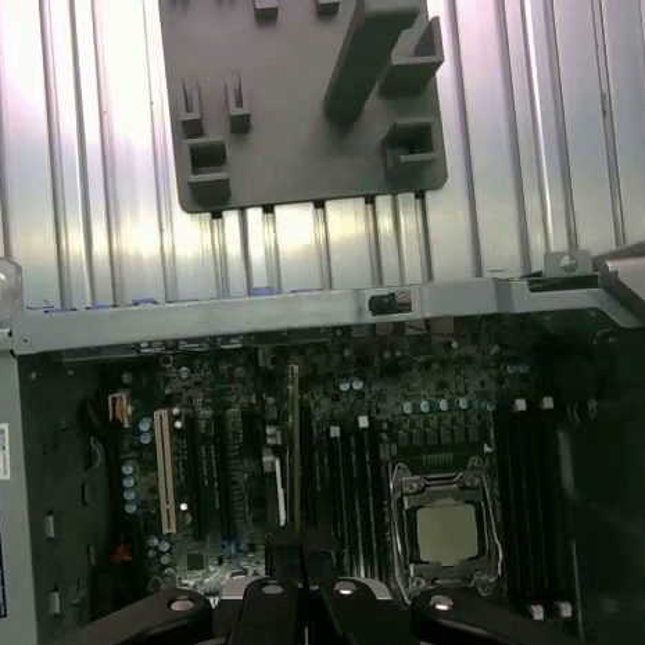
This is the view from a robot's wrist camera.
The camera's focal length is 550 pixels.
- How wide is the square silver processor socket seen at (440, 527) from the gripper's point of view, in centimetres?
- 4.5 cm or so.
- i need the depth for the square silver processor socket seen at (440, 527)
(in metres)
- Around 0.393 m.
